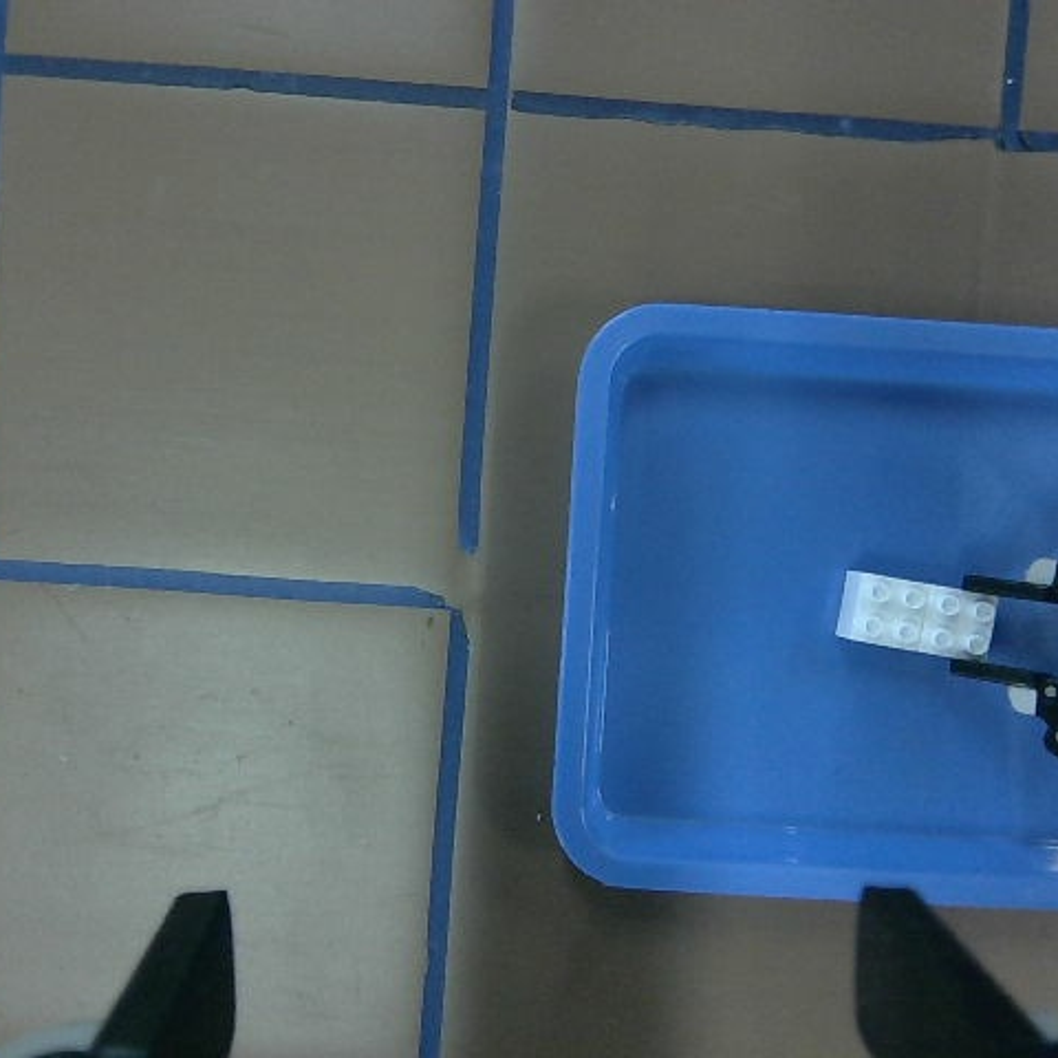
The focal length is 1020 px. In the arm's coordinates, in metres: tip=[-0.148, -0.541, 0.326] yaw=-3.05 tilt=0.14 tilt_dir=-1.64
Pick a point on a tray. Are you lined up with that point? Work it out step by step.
Tray: pixel (585, 660)
Going straight down, the gripper lands at: (487, 665)
Error right in the picture ≈ 0.044 m
Error up in the picture ≈ 0.005 m
Picture right, in the arm's axes = (cos(yaw), sin(yaw)) = (cos(-3.05), sin(-3.05)) = (-0.996, -0.091)
Picture up, in the arm's axes = (-sin(yaw), cos(yaw)) = (0.091, -0.996)
Move = error right · picture right + error up · picture up = 0.044 · (-0.996, -0.091) + 0.005 · (0.091, -0.996) = (-0.043, -0.009) m
Goal = tip + move = (-0.148, -0.541) + (-0.043, -0.009) = (-0.191, -0.550) m
Distance to move = √((-0.043)² + (-0.009)²) = 0.044 m
Lined up (within 0.02 m)? 0.044 ≥ 0.02, so no
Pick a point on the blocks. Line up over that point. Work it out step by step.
Blocks: pixel (922, 616)
Going straight down, the gripper lands at: (487, 665)
Error right in the picture ≈ 0.203 m
Error up in the picture ≈ 0.022 m
Picture right, in the arm's axes = (cos(yaw), sin(yaw)) = (cos(-3.05), sin(-3.05)) = (-0.996, -0.091)
Picture up, in the arm's axes = (-sin(yaw), cos(yaw)) = (0.091, -0.996)
Move = error right · picture right + error up · picture up = 0.203 · (-0.996, -0.091) + 0.022 · (0.091, -0.996) = (-0.200, -0.040) m
Goal = tip + move = (-0.148, -0.541) + (-0.200, -0.040) = (-0.348, -0.581) m
Distance to move = √((-0.200)² + (-0.040)²) = 0.204 m
Lined up to begin with (within 0.02 m)? 0.204 ≥ 0.02, so no
